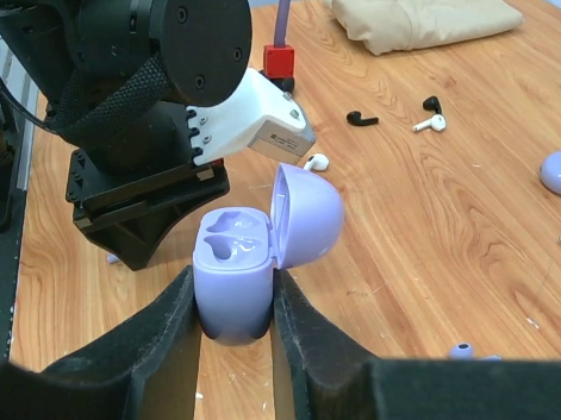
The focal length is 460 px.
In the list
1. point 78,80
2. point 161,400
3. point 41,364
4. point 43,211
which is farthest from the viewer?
point 43,211

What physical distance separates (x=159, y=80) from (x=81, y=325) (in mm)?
219

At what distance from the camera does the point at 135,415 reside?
0.199 ft

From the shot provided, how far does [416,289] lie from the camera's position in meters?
0.343

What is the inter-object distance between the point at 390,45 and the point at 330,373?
1.857ft

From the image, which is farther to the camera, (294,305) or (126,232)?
(126,232)

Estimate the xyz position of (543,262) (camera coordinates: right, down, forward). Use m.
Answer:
(0.199, 0.040, 0.358)

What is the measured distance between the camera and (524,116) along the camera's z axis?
491 mm

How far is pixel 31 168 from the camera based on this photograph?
0.449 meters

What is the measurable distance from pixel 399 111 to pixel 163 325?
0.453 metres

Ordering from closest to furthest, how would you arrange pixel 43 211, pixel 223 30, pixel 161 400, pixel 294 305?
pixel 161 400, pixel 294 305, pixel 223 30, pixel 43 211

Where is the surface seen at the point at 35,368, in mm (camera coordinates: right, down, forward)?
(-165, 107, 300)

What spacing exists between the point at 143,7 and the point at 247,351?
22.2cm

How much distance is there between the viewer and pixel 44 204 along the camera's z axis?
0.413 m

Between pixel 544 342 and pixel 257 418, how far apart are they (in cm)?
19.6

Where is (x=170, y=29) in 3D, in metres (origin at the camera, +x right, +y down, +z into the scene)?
(-0.040, -0.067, 0.170)

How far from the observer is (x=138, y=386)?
0.063m

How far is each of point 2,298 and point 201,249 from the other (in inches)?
11.76

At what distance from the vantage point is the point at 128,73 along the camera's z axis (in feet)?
0.613

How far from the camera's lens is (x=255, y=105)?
0.268m

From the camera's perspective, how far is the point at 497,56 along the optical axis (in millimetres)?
578

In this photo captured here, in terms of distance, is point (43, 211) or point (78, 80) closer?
point (78, 80)

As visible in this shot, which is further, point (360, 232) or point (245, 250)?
point (360, 232)
